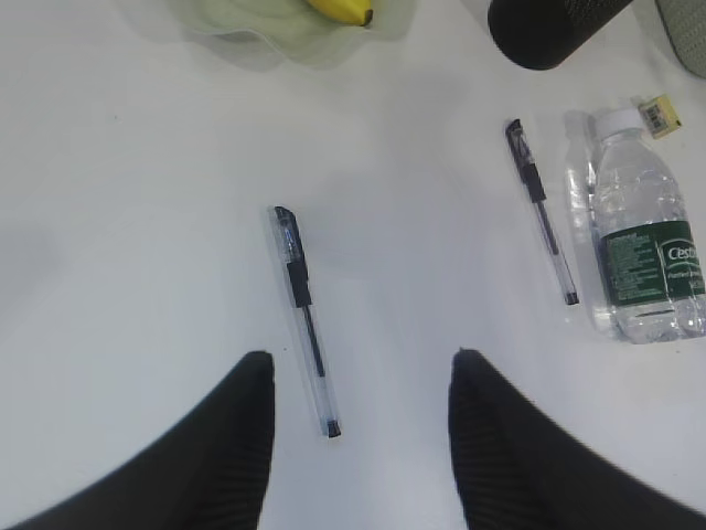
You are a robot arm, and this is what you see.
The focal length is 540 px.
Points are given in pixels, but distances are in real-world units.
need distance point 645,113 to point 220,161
approximately 36.8 cm
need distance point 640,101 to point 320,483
approximately 41.6 cm
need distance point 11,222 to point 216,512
approximately 30.5 cm
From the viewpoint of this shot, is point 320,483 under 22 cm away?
no
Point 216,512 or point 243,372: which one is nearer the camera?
point 216,512
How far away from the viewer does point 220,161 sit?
approximately 36.2 cm
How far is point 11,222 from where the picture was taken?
approximately 31.9 cm
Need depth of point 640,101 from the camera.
approximately 48.5 cm
